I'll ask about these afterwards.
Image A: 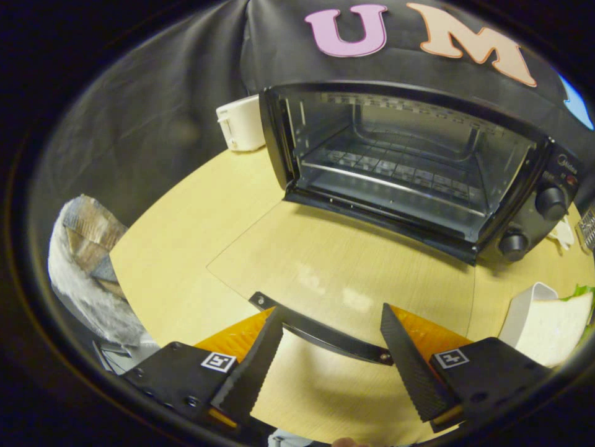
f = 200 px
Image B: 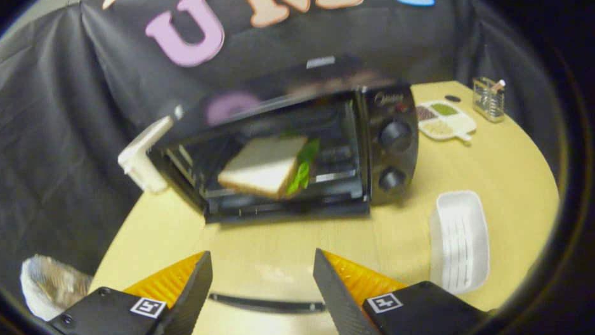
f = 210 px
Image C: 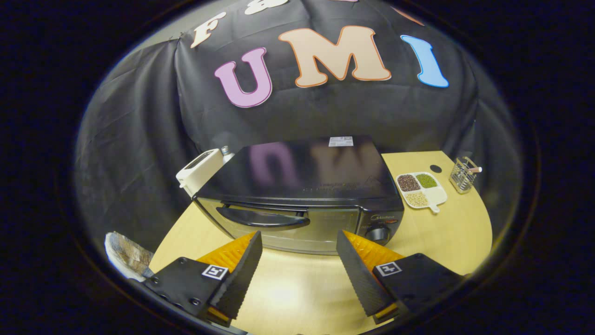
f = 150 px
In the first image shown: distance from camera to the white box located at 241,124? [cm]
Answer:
41.5
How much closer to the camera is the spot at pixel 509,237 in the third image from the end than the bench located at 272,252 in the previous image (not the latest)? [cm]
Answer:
15.9
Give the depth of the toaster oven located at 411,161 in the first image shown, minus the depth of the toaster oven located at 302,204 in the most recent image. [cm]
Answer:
12.8
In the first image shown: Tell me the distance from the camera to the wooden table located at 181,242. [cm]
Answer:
33.0
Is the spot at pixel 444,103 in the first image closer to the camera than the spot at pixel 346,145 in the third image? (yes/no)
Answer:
yes
